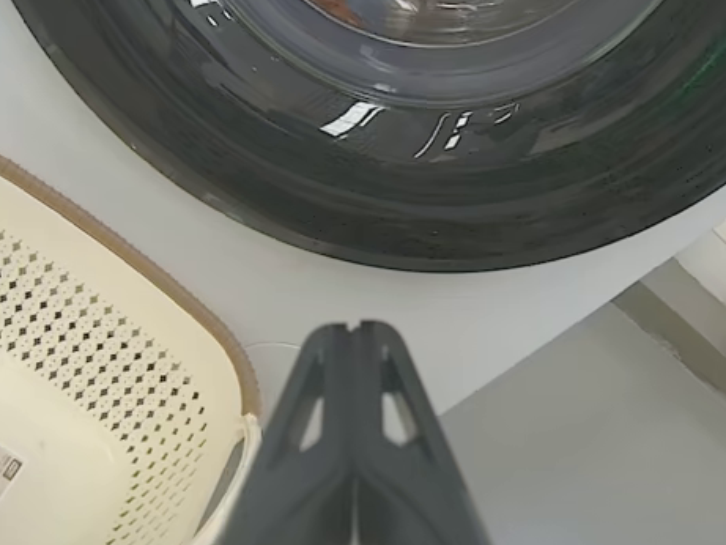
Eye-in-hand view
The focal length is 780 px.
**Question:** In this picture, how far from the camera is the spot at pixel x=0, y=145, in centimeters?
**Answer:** 49.6cm or so.

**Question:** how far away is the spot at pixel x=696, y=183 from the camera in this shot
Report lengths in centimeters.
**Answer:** Around 39.7cm.

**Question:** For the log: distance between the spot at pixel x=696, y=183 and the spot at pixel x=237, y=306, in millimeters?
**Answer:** 320mm or so.

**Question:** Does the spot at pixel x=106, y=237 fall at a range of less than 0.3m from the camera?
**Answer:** no

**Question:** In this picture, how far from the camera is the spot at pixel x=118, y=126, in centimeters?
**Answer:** Close to 43.0cm.

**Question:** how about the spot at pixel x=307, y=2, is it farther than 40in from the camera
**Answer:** no

